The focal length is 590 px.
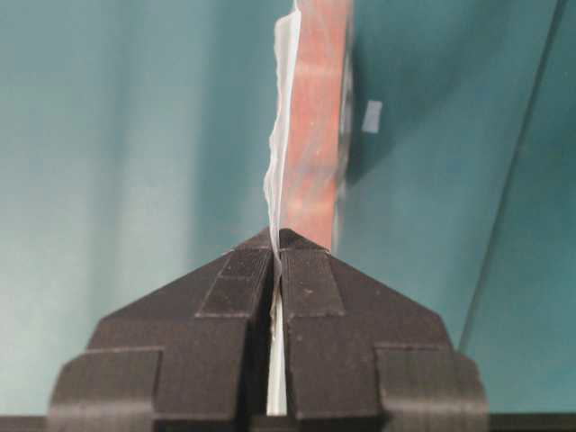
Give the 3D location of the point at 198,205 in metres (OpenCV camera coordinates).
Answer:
(-0.054, -0.012, 0.368)

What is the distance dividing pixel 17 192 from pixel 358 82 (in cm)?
22.5

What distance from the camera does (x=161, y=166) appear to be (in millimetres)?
360

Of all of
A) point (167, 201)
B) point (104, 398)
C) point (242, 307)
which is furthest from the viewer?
point (167, 201)

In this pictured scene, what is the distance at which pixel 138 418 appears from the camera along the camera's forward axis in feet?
0.256

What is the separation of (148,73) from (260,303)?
0.860 ft

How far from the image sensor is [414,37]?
323 millimetres

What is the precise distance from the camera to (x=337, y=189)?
35.3 centimetres

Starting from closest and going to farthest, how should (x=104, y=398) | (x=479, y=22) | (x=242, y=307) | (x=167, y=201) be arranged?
1. (x=104, y=398)
2. (x=242, y=307)
3. (x=479, y=22)
4. (x=167, y=201)

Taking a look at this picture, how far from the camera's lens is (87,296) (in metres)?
0.398

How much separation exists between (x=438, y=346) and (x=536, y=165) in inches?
11.69

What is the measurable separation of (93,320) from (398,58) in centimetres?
26.4

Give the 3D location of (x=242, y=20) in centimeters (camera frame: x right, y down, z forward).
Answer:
(-2.3, -11.4, 32.6)

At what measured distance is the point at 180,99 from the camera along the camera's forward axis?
1.130 ft

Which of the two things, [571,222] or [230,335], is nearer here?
[230,335]

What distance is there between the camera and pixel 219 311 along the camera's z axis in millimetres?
95

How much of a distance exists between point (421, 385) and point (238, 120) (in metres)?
0.285

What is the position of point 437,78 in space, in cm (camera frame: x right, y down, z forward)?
(8.7, -8.2, 33.0)

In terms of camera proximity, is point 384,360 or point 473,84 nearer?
point 384,360

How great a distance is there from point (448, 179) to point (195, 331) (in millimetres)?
289

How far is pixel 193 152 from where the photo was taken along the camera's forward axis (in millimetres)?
356

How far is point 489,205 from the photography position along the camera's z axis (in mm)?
354
